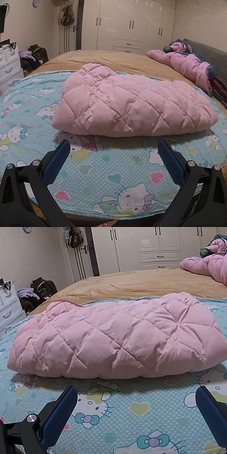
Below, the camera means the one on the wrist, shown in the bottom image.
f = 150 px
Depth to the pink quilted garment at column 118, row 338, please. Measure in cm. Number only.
27.8
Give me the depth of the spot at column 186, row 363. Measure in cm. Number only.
23.1
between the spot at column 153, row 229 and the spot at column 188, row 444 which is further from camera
spot at column 153, row 229
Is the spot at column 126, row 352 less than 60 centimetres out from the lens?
Yes
